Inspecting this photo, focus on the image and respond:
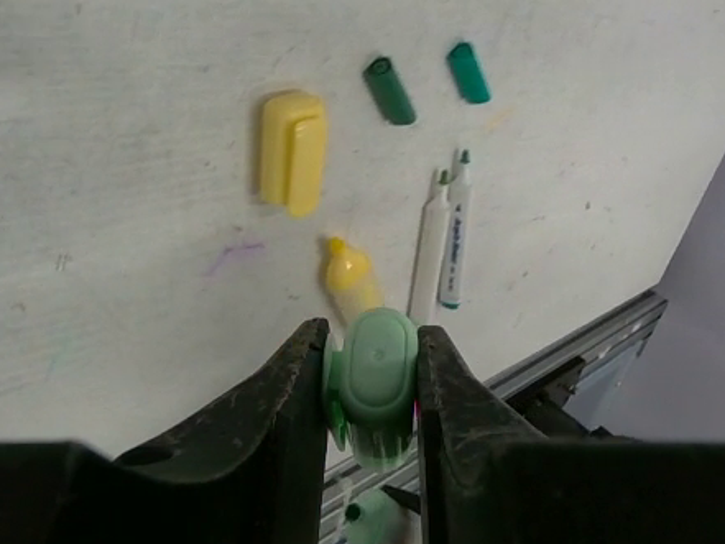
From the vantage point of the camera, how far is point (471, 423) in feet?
0.29

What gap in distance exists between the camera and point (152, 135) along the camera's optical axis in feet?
0.69

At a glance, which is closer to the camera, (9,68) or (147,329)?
(9,68)

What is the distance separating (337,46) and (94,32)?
0.294ft

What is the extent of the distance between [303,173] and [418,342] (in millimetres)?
122

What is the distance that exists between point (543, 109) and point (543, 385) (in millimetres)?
345

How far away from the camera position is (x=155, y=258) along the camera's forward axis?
0.24 meters

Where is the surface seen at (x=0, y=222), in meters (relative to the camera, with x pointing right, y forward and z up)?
(-0.106, 0.195, 0.015)

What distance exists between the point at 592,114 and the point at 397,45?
19.8cm

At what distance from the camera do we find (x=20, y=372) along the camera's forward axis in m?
0.23

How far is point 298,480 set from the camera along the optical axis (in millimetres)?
105

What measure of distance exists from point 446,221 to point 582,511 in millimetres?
308

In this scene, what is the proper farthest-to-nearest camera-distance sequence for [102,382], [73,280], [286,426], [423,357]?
1. [102,382]
2. [73,280]
3. [423,357]
4. [286,426]

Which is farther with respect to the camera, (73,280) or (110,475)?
(73,280)

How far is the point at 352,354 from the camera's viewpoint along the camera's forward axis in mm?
122

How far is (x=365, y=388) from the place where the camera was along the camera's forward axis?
12.0cm

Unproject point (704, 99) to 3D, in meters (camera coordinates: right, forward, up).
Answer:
(0.289, 0.526, 0.146)

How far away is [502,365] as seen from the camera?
53.4 centimetres

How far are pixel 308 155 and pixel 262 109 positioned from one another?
2.3 cm

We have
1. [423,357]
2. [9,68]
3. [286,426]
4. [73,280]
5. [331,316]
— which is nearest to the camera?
[286,426]

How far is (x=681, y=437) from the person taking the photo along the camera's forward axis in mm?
822

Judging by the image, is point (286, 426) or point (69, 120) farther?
point (69, 120)

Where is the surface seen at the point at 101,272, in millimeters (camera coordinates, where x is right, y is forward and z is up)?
(-90, 227, 0)
